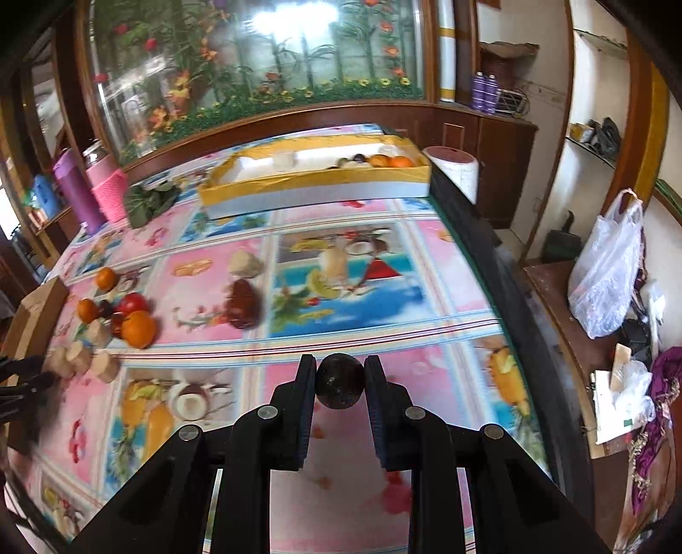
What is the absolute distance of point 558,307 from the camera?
26.04 inches

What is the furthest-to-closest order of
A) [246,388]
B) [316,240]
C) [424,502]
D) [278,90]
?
[278,90], [316,240], [246,388], [424,502]

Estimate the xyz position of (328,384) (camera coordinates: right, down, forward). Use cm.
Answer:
(-0.3, 3.8, 10.6)

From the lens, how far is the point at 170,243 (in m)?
0.295

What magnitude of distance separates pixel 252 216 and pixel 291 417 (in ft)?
0.936

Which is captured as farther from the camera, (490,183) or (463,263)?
(490,183)

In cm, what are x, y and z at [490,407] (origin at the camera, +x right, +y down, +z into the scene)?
(9.9, 7.3, 13.5)

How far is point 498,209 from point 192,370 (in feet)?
5.413

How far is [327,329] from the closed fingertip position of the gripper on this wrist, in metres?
0.063

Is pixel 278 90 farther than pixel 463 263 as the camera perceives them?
Yes

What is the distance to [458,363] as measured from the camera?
0.525 ft

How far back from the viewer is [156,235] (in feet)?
1.044

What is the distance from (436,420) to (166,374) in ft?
0.656

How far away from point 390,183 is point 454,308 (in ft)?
0.571

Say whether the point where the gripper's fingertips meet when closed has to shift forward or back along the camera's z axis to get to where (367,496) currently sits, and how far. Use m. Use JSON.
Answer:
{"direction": "back", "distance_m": 0.018}

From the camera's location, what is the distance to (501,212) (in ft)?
4.293

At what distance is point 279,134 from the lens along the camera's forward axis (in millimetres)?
1057

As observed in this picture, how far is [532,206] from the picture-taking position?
44.90 inches

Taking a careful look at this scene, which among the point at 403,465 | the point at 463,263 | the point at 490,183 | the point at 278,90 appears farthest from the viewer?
the point at 490,183

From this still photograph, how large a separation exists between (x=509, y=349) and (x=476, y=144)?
1.281 meters

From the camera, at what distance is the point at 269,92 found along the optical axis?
964mm

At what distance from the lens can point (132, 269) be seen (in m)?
0.271

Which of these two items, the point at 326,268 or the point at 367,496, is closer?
the point at 367,496

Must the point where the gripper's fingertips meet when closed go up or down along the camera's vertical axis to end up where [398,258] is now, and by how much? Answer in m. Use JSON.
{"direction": "up", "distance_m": 0.069}

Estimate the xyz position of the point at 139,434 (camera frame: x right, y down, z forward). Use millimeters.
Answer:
(-153, 109, 137)

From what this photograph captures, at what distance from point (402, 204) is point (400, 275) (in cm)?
12.1

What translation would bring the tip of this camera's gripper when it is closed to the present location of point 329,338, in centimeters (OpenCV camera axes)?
(-0.6, -0.5, 5.6)
